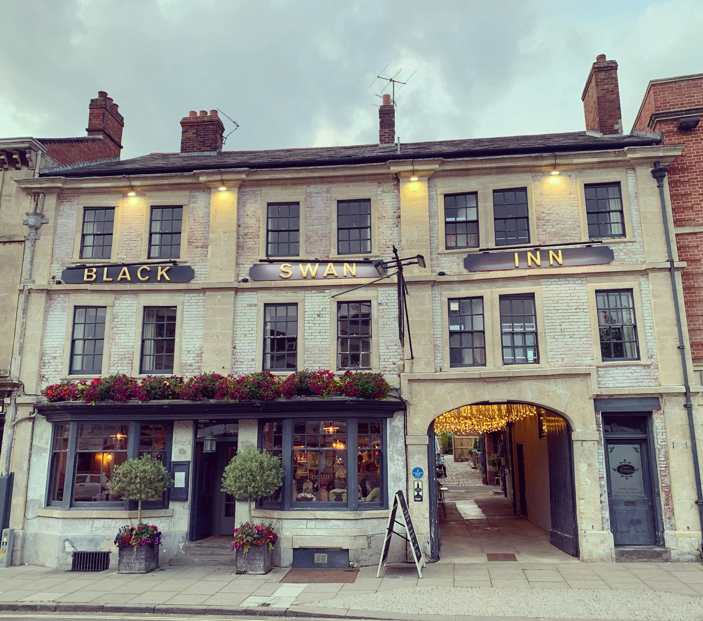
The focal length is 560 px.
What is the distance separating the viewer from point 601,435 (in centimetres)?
1352

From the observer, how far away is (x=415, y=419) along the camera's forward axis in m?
13.9

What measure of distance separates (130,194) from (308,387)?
767 cm

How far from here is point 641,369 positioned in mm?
13656

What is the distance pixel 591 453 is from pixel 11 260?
16114 millimetres

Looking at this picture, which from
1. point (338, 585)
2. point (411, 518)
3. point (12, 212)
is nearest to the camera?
point (338, 585)

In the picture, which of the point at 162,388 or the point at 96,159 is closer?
the point at 162,388

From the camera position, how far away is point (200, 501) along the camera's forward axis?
568 inches

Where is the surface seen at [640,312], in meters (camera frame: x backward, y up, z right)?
(-13.94, -0.04, 7.14)

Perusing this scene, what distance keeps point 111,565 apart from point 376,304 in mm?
9120

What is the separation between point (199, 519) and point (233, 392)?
11.6ft

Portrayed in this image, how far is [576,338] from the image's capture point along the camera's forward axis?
45.8 ft

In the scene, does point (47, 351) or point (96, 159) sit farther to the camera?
point (96, 159)

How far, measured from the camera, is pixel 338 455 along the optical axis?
45.4ft

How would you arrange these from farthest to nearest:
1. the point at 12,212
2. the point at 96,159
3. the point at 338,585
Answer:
the point at 96,159, the point at 12,212, the point at 338,585

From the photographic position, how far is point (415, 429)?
1384 centimetres

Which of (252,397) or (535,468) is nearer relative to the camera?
(252,397)

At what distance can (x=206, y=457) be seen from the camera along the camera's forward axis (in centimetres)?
1498

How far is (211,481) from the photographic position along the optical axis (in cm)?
1511

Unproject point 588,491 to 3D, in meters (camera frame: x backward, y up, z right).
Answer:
(-13.17, -4.22, 5.55)

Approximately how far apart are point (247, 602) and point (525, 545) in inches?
313

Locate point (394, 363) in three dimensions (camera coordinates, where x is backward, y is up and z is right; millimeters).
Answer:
(-14359, -1348, 1086)

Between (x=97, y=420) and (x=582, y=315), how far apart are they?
12.5 meters
